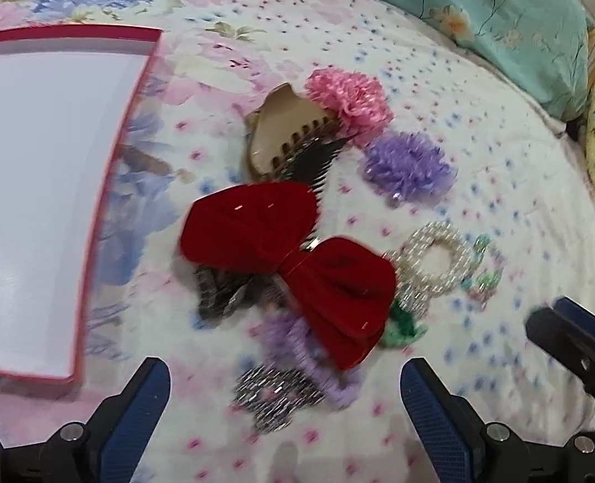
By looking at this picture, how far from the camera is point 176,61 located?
0.889 ft

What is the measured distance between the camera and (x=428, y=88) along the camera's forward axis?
40.0 centimetres

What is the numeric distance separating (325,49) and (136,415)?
428mm

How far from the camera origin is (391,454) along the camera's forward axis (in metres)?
0.176

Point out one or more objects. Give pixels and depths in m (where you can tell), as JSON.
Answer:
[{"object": "pink flower", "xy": [350, 100], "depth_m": 0.283}, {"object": "purple flower", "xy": [408, 166], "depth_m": 0.266}, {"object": "pearl bracelet", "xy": [438, 257]}, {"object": "red velvet bow", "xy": [295, 262], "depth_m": 0.192}, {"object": "silver chain", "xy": [271, 394]}, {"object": "lilac scrunchie", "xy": [317, 356], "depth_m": 0.189}]

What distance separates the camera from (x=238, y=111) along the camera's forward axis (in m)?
0.268

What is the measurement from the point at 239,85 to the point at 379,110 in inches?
5.12

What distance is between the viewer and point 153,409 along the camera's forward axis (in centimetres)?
9.1

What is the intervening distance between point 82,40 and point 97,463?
33.6 cm

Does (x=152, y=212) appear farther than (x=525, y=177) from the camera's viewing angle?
No

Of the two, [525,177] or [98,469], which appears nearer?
[98,469]

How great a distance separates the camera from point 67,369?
14.2 cm

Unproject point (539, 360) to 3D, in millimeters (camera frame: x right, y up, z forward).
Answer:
(224, -103, 239)

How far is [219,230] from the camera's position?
0.612ft

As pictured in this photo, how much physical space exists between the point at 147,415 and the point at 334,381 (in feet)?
0.403

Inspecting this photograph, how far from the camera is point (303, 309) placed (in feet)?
0.594

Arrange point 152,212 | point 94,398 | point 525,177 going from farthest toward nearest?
point 525,177, point 152,212, point 94,398

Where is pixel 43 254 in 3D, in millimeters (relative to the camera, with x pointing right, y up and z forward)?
(-151, -5, 161)
